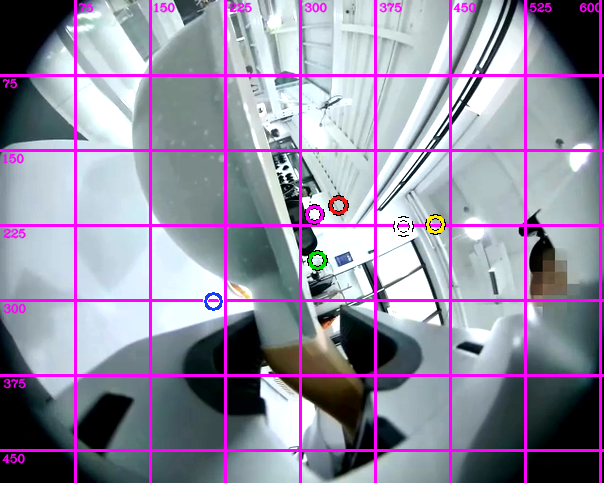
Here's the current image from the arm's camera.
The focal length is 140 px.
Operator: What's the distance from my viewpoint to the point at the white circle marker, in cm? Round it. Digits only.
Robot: 385
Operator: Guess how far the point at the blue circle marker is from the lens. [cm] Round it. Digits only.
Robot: 29
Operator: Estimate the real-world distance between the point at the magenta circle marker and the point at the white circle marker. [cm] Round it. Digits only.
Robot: 276
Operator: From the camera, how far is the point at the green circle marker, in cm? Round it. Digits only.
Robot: 359
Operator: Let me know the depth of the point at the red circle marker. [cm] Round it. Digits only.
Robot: 405
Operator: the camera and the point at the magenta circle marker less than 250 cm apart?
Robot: No
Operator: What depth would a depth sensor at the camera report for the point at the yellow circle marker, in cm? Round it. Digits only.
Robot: 350
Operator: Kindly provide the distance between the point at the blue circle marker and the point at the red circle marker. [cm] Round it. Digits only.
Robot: 412
